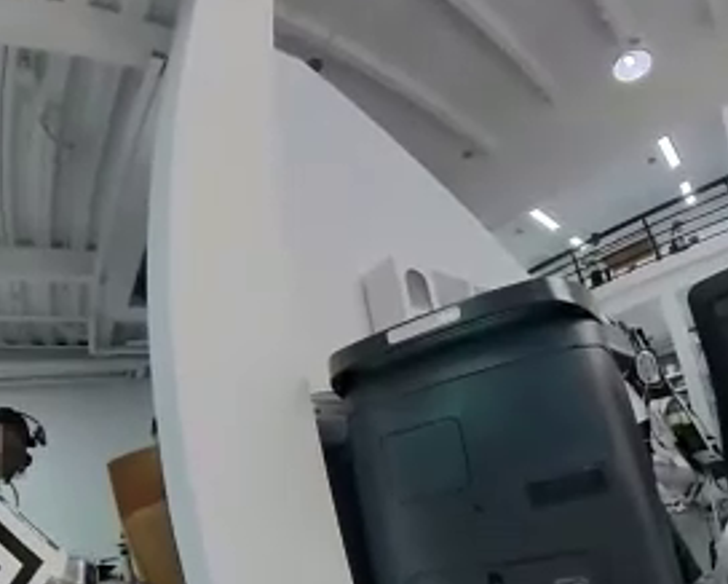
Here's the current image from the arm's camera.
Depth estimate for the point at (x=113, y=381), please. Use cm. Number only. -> 372.9
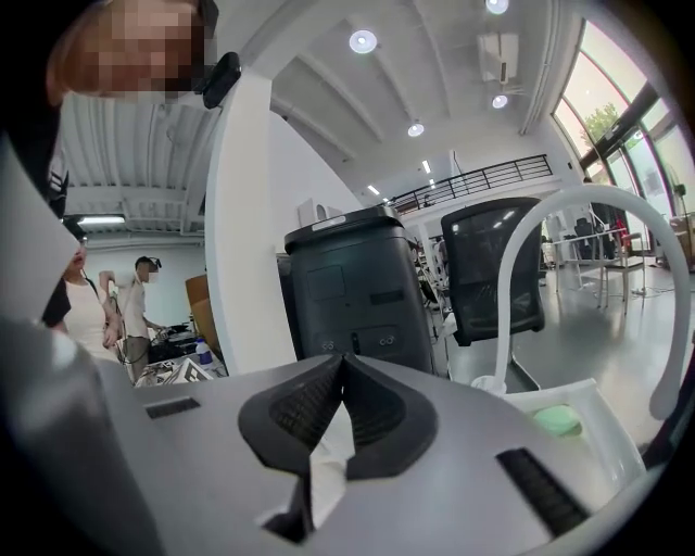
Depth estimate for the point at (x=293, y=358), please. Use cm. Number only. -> 62.1
